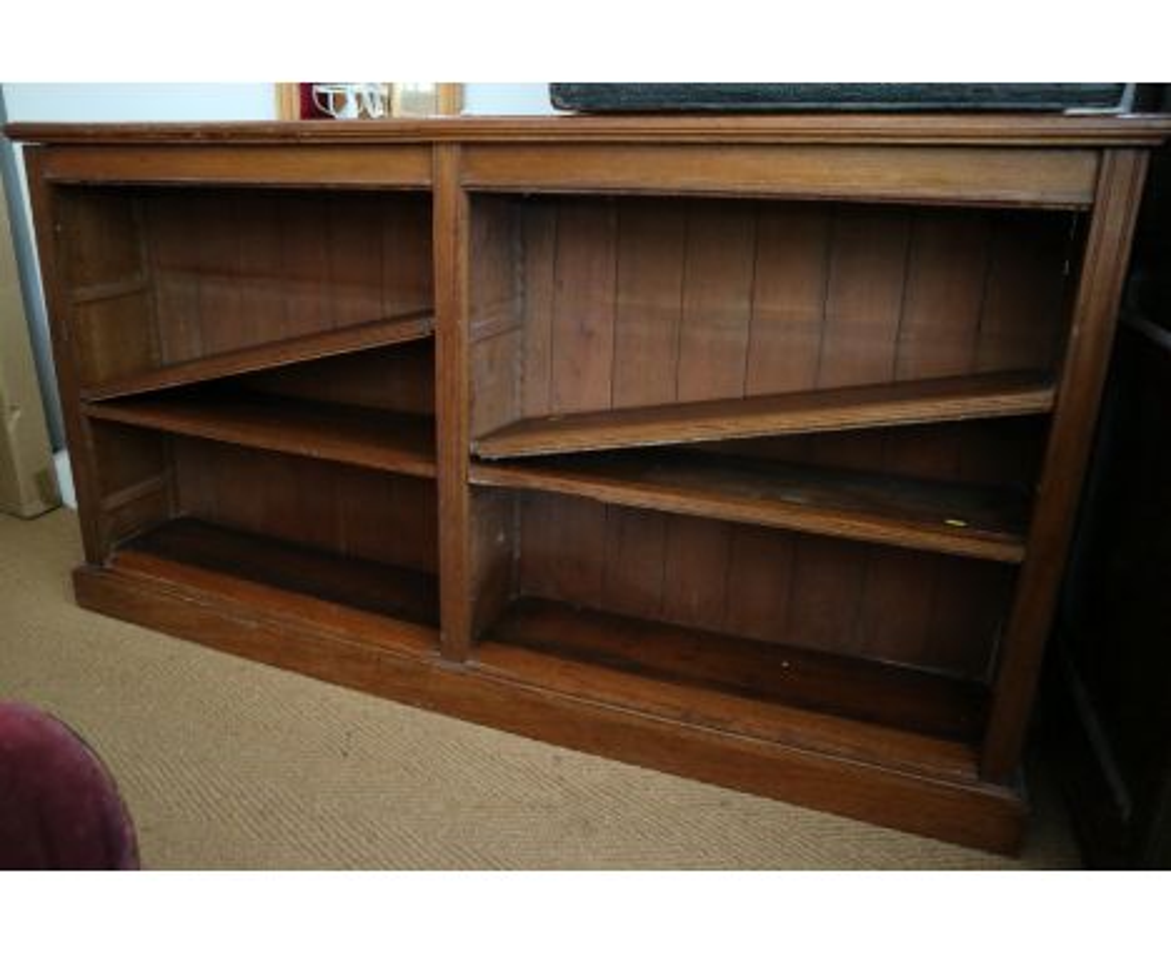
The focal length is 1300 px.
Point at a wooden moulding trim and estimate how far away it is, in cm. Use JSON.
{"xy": [569, 717], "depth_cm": 196.6}
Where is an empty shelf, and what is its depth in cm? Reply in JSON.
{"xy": [774, 414], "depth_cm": 176.4}
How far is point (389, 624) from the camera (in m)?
2.129
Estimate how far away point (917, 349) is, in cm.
186.0
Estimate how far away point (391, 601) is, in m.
2.211
